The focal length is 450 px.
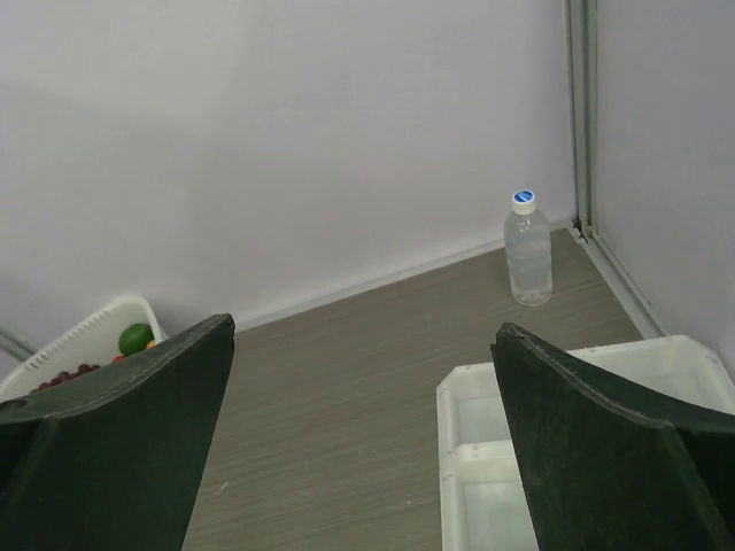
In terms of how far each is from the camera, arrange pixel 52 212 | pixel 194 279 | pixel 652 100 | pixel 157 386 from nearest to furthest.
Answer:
pixel 157 386 → pixel 652 100 → pixel 52 212 → pixel 194 279

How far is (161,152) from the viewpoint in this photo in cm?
70.8

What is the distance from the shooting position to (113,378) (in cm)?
9.1

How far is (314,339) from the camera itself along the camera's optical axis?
33.50 inches

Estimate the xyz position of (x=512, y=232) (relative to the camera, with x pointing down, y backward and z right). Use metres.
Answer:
(-0.061, -0.649, 0.207)

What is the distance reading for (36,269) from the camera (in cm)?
83.7

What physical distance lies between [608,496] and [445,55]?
0.675m

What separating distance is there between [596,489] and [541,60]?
0.716 metres

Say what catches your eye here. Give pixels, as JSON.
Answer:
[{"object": "clear plastic water bottle", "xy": [528, 253]}]

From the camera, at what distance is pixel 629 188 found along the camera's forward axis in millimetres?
646

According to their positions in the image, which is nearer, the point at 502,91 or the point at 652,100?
the point at 652,100

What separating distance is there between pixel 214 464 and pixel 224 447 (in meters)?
0.032

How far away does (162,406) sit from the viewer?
0.099 meters

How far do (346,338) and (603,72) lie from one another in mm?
580

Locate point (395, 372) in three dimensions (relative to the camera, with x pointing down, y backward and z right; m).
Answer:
(0.160, -0.738, 0.043)

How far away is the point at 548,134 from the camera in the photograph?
745 mm

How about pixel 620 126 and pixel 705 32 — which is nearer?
pixel 705 32

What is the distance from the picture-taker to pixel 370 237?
84.9 cm
